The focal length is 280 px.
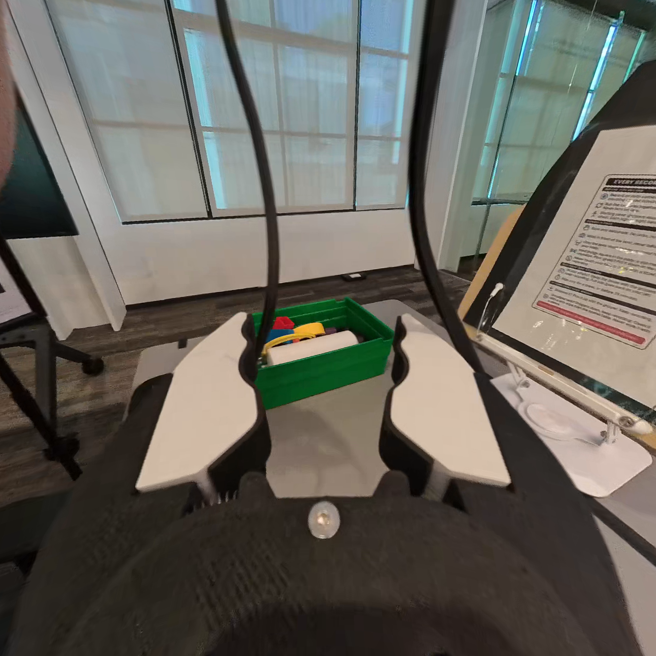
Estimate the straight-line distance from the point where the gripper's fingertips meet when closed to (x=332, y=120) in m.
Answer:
3.250

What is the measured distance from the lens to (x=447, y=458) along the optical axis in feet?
0.211

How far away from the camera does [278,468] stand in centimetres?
40.1

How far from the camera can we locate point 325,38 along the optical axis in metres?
2.395

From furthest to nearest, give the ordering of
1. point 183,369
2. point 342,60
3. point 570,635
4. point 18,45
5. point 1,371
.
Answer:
1. point 342,60
2. point 18,45
3. point 1,371
4. point 183,369
5. point 570,635

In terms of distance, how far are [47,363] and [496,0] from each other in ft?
13.721

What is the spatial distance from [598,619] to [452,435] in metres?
0.034

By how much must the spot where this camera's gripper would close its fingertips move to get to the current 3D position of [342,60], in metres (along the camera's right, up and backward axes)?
(0.137, 2.434, -2.368)

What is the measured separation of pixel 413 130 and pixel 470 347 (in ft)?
0.282

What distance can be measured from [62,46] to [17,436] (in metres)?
2.472

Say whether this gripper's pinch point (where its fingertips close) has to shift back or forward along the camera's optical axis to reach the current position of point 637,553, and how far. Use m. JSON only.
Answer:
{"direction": "forward", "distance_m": 0.165}

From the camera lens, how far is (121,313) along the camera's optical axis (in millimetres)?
2406

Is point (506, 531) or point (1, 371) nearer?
point (506, 531)

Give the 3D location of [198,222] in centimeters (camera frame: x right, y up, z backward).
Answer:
(-119.3, 97.0, -253.2)

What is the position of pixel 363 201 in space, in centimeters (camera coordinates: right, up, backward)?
(41.0, 145.5, -316.2)

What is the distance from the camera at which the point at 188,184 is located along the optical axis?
243.1 cm

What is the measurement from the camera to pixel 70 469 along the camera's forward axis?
86.5 centimetres

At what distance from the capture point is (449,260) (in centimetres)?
360.5

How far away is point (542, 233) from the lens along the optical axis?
0.401 metres

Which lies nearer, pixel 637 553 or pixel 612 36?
pixel 637 553

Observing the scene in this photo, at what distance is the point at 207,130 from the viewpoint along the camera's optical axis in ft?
7.642

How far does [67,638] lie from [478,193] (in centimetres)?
467.8

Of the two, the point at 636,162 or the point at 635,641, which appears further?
the point at 636,162

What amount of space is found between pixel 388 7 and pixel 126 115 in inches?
97.55

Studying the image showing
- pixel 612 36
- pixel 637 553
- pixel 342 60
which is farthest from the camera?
pixel 612 36

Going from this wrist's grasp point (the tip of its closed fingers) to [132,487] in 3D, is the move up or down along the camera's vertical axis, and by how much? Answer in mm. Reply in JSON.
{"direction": "down", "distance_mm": 41}

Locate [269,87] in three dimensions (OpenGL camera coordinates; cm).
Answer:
(-50.7, 207.9, -238.4)
